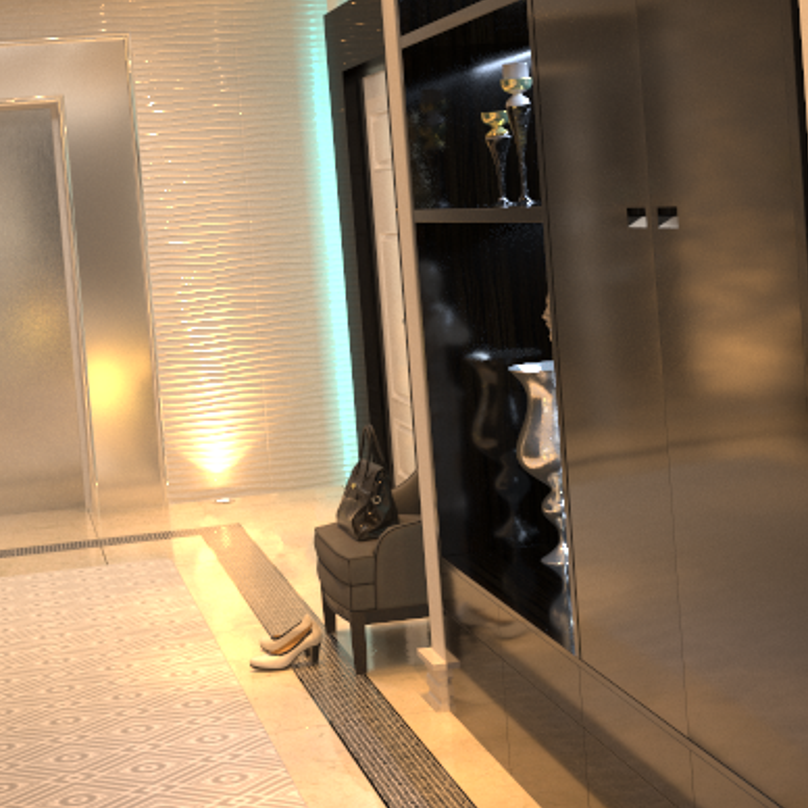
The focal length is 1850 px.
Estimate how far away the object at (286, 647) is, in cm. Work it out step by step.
Edge pixels: (251, 667), (323, 630)
Actual size ≈ 25.5 cm
Apparent size = √((323 − 251)² + (667 − 630)²) = 81 px
Distance from the camera = focal length × actual size ÷ apparent size = 1850 × 25.5 ÷ 81 = 582.4 cm
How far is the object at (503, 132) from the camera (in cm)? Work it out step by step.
Edge pixels: (507, 61), (508, 206)
Actual size ≈ 37.0 cm
Apparent size = √((508 − 507)² + (206 − 61)²) = 145 px
Distance from the camera = focal length × actual size ÷ apparent size = 1850 × 37.0 ÷ 145 = 472.1 cm
